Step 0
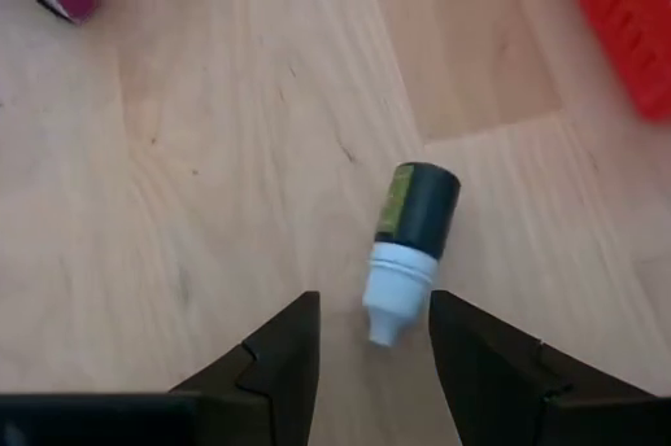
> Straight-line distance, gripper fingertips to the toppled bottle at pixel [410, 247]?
1.9 cm.
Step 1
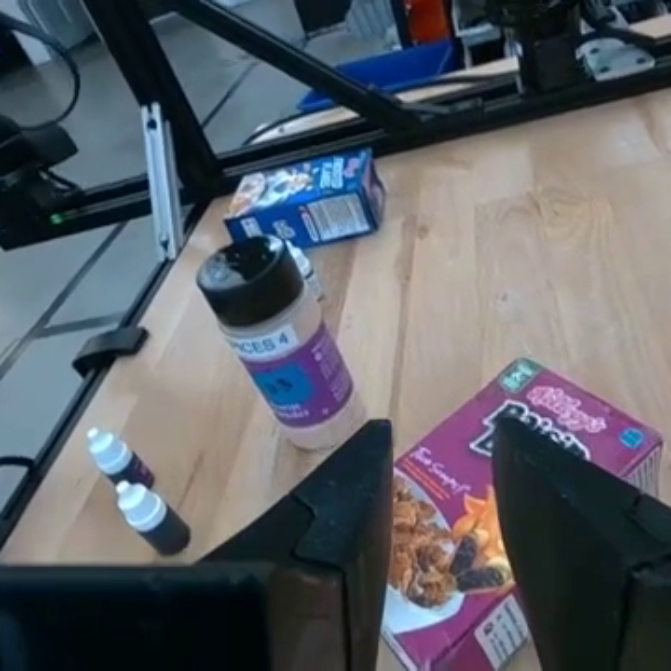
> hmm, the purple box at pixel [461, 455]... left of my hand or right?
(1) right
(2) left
(1)
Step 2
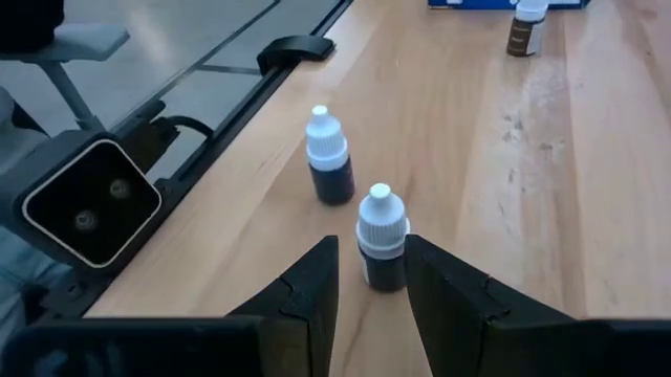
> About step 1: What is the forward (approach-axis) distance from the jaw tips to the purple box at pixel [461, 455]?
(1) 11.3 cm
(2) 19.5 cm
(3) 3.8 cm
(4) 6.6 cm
(1)
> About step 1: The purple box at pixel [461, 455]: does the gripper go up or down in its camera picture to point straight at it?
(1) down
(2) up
(1)
